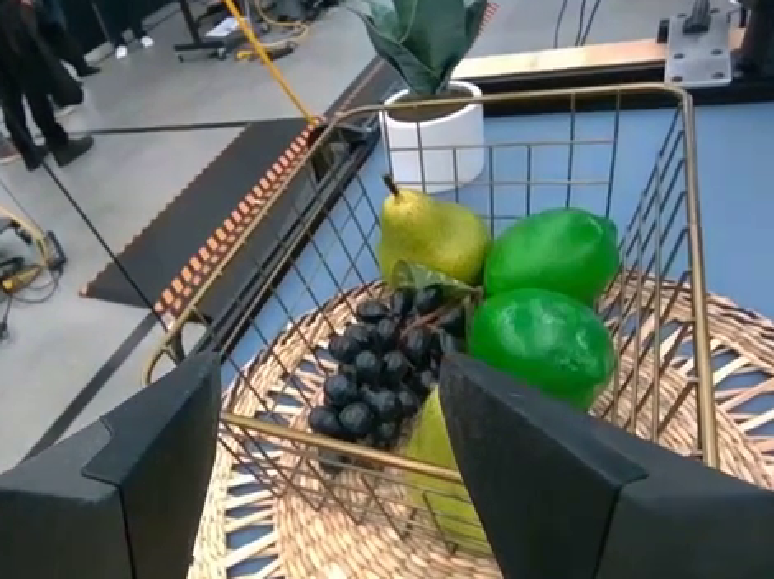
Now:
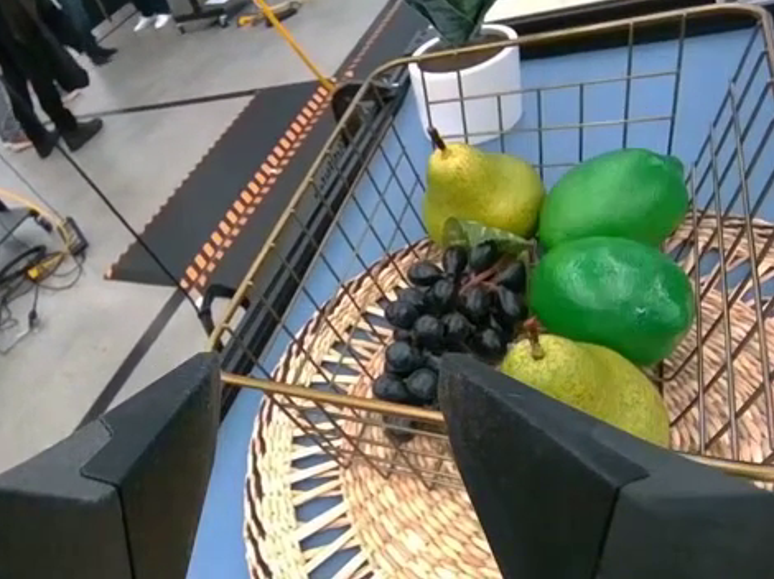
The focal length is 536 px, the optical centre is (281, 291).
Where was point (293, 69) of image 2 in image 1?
[284, 106]
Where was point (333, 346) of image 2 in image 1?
[282, 377]
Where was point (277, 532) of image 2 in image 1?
[206, 558]
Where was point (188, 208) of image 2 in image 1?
[167, 232]
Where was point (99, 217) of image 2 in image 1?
[79, 235]
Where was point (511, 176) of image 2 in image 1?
[458, 225]
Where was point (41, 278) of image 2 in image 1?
[15, 290]
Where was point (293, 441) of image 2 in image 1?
[232, 468]
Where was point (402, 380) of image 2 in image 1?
[337, 414]
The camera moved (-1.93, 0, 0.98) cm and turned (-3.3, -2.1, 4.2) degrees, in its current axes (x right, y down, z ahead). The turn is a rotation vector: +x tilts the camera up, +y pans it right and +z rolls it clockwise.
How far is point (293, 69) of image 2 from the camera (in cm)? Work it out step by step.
Same point in image 1: (284, 106)
Lens distortion: small
Without the rotation = (284, 106) rotated by (3.3, 2.1, -4.2) degrees = (289, 70)
Shift in x = 289 - 293 = -4 px, too small to triangulate
Estimated depth: about 293.2 cm
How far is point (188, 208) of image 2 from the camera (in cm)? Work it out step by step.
Same point in image 1: (167, 232)
Lens distortion: small
Without the rotation = (167, 232) rotated by (3.3, 2.1, -4.2) degrees = (181, 209)
Shift in x = 181 - 188 = -7 px, too small to triangulate
Estimated depth: about 231.5 cm
